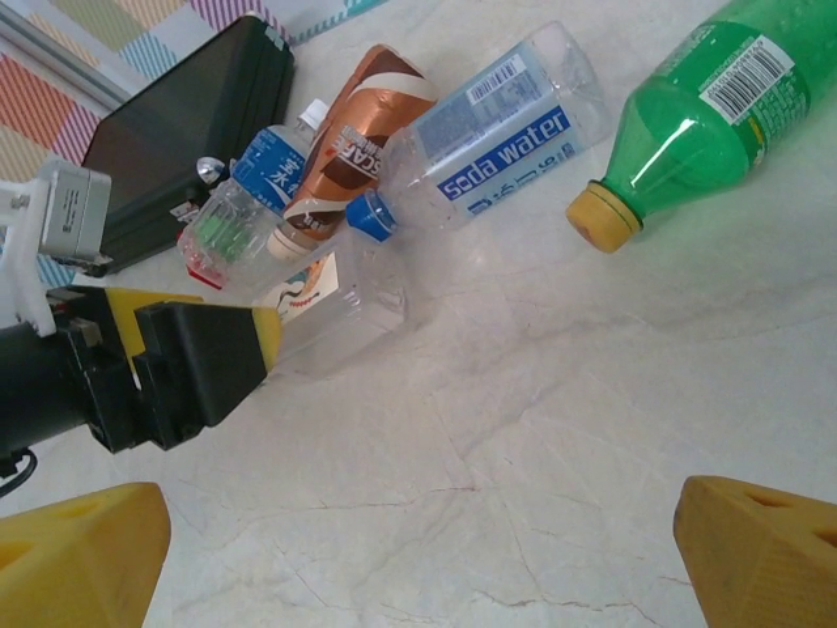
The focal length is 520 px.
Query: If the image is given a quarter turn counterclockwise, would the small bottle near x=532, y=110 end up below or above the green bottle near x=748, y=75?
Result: below
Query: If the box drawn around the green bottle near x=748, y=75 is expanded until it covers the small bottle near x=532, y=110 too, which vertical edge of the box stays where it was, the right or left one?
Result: right
